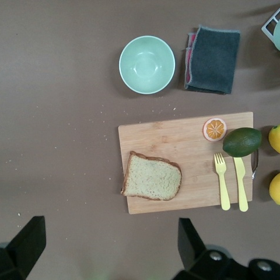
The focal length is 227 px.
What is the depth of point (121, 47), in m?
0.526
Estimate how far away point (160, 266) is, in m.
0.650
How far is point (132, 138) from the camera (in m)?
0.559
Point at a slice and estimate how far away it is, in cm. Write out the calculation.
Location: (152, 176)
Endpoints: (126, 172), (180, 184)
Apparent span = sqrt((180 - 126)^2 + (184 - 172)^2) = 55 px
Actual span: about 13.7 cm
Distance = focal length * actual span / apparent span = 227 * 13.7 / 55 = 56.5 cm
